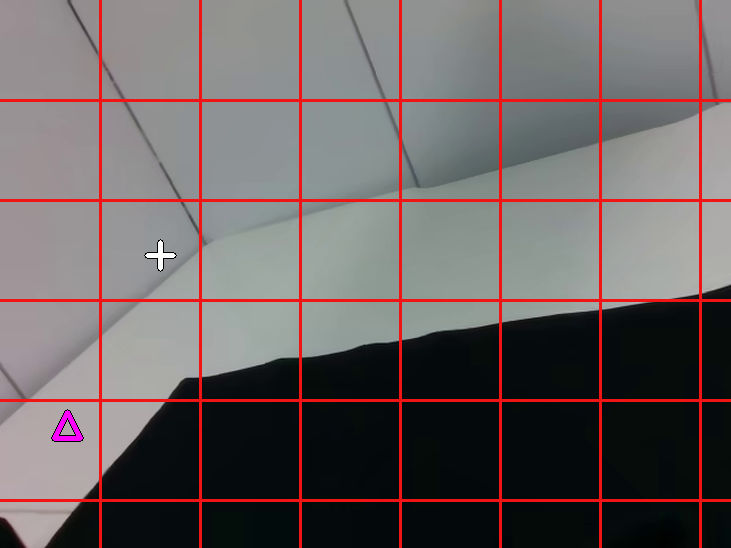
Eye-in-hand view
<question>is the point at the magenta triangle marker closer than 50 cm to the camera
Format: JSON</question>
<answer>{"result": false}</answer>
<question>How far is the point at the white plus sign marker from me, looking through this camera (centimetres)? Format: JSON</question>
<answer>{"result_cm": 109.9}</answer>
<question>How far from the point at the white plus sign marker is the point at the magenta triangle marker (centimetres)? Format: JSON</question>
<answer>{"result_cm": 39.0}</answer>
